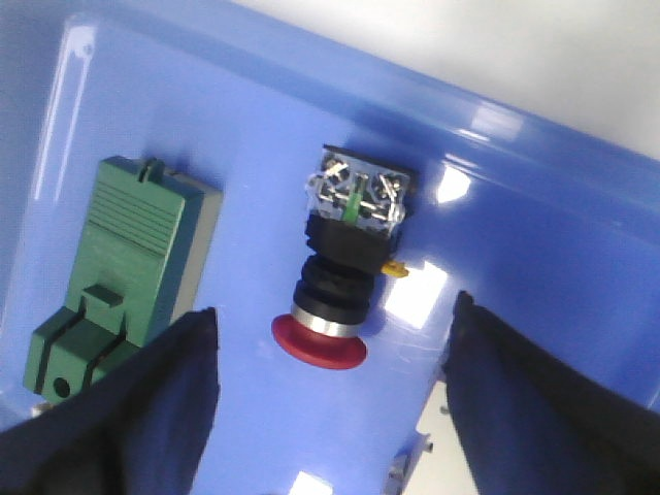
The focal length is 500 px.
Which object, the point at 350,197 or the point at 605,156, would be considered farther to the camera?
the point at 350,197

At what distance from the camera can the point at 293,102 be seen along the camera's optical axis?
0.684 feet

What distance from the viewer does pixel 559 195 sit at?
7.04 inches

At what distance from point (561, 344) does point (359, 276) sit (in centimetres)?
8.0

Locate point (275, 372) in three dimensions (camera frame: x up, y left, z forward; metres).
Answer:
(-0.067, 0.025, 0.228)

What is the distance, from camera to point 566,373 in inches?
3.32

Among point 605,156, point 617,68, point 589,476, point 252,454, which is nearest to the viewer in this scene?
point 589,476

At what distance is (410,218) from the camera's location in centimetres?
20.2

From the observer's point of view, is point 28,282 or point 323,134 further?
point 28,282

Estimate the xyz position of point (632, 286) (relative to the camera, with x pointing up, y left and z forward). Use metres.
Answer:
(-0.022, -0.107, 0.181)

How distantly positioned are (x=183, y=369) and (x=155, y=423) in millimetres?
13

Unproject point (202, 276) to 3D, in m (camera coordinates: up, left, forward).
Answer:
(-0.024, 0.059, 0.232)

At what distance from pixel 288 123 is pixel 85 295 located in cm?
10.9

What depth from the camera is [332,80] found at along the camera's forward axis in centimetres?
17.6

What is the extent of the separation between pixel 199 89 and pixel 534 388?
18.7 cm

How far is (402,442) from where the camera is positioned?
21.4 cm

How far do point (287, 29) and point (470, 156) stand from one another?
0.259 feet

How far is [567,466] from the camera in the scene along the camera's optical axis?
0.230 feet

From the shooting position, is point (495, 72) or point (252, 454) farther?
point (252, 454)

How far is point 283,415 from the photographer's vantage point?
22.9 cm

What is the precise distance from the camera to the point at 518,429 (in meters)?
0.085

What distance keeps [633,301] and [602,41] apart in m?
0.093

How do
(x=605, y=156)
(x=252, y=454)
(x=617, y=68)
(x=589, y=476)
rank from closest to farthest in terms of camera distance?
(x=589, y=476), (x=605, y=156), (x=617, y=68), (x=252, y=454)
